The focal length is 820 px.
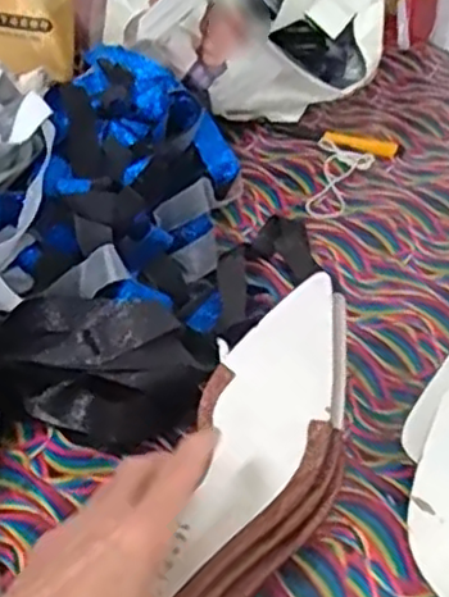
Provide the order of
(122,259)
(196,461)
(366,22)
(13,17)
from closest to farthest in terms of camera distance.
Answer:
1. (196,461)
2. (122,259)
3. (366,22)
4. (13,17)

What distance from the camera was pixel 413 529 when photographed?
449 millimetres

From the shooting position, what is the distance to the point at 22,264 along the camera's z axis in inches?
21.82

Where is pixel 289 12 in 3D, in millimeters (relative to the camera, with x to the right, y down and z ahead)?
(62, -274, 789)

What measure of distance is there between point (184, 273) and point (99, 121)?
150 millimetres

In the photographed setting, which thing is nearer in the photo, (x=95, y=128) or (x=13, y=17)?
(x=95, y=128)

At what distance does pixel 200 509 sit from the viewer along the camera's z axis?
0.430 m

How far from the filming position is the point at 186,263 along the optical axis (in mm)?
605

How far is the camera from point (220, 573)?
403mm

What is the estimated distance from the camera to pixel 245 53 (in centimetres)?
83.1

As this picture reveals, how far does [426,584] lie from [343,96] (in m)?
0.510

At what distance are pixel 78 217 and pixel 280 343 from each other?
0.587 feet

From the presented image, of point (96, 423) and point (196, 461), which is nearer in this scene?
point (196, 461)

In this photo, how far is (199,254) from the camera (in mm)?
607

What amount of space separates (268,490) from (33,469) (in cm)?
14.7

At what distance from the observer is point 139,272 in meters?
0.571

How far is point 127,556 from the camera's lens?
34.0 centimetres

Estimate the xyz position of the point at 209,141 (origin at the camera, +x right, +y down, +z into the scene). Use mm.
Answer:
(-13, -134, 699)

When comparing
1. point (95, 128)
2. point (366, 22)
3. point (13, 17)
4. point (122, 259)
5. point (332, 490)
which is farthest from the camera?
point (13, 17)

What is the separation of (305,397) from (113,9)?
495 mm

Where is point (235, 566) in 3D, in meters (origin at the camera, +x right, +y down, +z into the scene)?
(0.005, 0.135, 0.409)

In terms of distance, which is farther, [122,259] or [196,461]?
[122,259]

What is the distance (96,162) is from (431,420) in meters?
0.332
